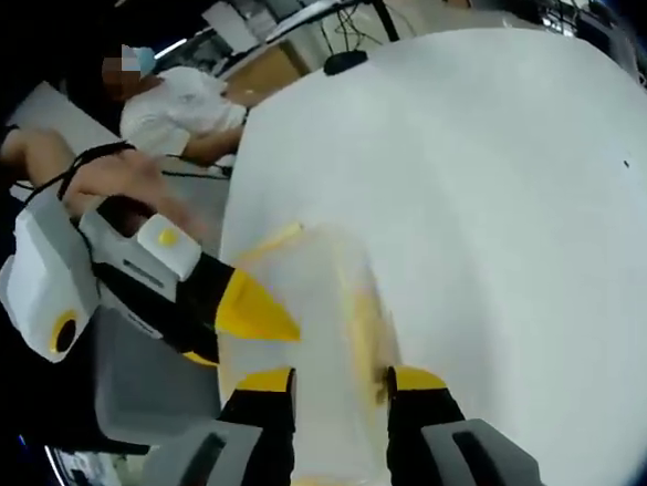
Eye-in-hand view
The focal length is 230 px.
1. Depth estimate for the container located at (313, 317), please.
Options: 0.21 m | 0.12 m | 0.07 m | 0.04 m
0.21 m
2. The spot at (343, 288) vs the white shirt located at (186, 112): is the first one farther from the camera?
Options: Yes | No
No
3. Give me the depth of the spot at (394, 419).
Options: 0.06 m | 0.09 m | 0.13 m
0.06 m
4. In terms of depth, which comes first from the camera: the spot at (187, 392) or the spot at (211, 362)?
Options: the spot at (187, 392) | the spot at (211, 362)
the spot at (211, 362)
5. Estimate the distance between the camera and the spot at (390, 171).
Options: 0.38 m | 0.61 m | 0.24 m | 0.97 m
0.24 m
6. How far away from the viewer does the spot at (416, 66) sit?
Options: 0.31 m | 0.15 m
0.31 m
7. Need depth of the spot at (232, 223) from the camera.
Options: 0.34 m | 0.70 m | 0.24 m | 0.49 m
0.34 m
